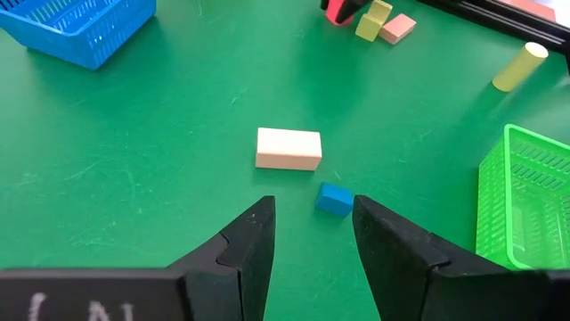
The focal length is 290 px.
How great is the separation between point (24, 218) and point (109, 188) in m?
0.061

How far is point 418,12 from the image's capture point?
1.581 ft

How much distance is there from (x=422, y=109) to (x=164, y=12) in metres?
0.361

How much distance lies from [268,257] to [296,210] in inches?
7.10

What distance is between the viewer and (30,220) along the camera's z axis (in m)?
0.225

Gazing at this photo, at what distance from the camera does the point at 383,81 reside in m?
0.379

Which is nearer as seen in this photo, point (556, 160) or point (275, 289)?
point (275, 289)

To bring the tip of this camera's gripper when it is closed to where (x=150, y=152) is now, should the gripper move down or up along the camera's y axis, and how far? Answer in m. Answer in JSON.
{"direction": "up", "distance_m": 0.029}

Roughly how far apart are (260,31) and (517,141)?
330mm

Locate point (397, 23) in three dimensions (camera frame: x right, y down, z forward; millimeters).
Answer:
(166, -210, 432)

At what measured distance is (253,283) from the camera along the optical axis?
0.071 m

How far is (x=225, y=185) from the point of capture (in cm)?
26.9

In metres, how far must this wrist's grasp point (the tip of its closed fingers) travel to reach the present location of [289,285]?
0.145

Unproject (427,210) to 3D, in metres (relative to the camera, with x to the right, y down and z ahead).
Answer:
(0.142, 0.048, 0.289)

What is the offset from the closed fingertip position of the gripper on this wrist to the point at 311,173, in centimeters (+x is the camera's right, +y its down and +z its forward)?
(1.4, -0.9, 18.1)

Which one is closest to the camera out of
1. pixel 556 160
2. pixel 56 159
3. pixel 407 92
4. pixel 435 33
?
pixel 56 159

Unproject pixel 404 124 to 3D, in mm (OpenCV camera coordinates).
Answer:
(141, -47, 345)

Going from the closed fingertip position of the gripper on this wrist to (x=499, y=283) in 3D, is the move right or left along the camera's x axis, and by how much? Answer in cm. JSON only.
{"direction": "right", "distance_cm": 2.1}

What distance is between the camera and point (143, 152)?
0.272m

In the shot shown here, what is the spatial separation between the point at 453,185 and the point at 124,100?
362 millimetres

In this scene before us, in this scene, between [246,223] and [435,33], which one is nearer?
[246,223]

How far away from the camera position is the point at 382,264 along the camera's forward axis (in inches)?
3.18

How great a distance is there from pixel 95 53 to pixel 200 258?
1.067 ft

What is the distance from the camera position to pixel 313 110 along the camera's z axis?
0.334 m

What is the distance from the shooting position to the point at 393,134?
1.097 feet

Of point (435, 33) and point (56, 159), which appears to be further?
point (435, 33)

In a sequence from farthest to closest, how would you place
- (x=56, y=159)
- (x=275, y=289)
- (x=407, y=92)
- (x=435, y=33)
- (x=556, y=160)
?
(x=435, y=33)
(x=407, y=92)
(x=556, y=160)
(x=56, y=159)
(x=275, y=289)
